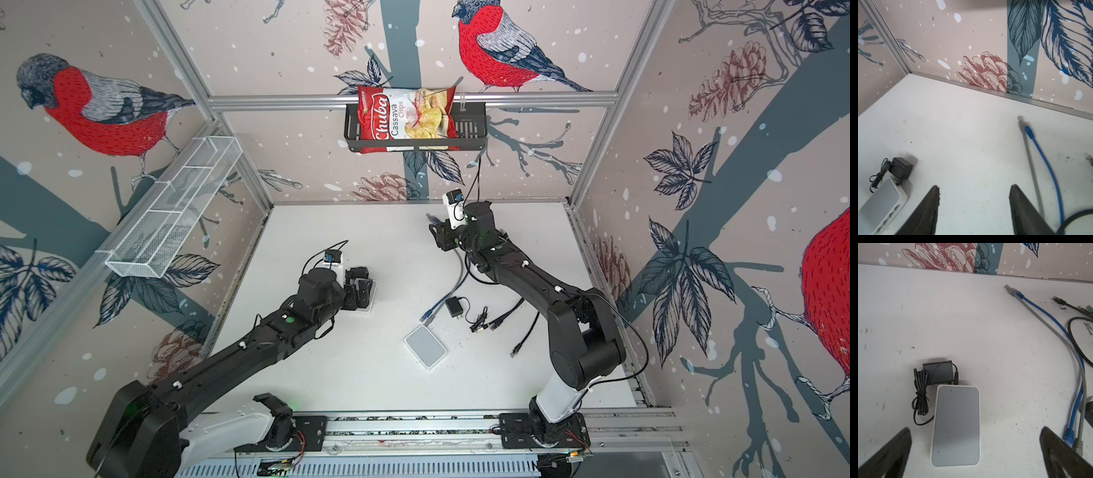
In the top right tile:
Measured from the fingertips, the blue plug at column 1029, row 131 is 27.5 centimetres away.
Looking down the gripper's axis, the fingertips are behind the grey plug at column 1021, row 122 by 24.9 centimetres.
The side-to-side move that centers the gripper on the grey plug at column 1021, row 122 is 12.9 centimetres right.
